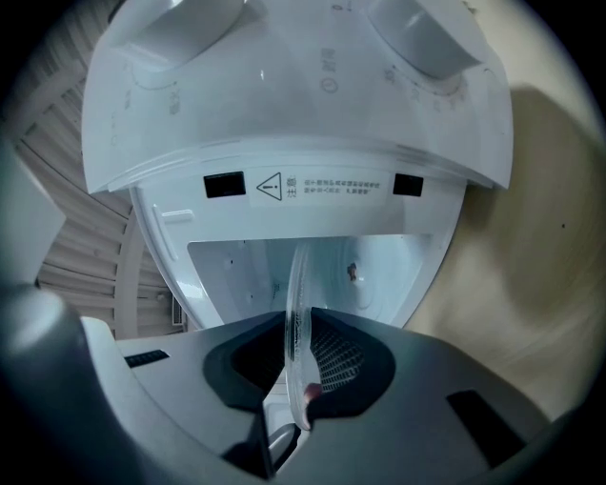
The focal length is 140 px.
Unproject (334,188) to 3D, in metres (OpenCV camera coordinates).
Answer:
(0.016, -0.027, 0.069)

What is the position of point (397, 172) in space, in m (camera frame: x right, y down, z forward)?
(0.051, -0.038, 0.065)

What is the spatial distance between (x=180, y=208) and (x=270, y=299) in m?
0.35

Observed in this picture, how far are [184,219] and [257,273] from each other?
0.953ft

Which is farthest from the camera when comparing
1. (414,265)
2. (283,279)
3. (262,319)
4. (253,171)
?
(283,279)

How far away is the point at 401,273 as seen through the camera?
129 millimetres

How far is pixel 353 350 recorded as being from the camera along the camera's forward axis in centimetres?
6.5

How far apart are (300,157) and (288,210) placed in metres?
0.03

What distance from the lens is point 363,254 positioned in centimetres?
22.7

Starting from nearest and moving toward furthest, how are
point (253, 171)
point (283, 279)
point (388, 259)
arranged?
point (253, 171), point (388, 259), point (283, 279)

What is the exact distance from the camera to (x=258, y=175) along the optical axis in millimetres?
63

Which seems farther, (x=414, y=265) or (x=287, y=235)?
(x=414, y=265)

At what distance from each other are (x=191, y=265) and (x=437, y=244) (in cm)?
18.7

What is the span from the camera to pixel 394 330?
2.62 inches

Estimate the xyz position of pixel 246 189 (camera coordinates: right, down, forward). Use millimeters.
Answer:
(-28, -26, 66)

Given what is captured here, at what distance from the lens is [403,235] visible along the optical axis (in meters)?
0.12

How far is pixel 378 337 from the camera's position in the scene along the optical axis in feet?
0.20

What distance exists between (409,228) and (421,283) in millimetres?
69

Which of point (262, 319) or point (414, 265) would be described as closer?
point (262, 319)

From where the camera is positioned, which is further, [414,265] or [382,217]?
[414,265]

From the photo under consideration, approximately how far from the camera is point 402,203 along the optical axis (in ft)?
0.25

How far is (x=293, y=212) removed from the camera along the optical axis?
0.245 feet

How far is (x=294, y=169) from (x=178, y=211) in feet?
0.23
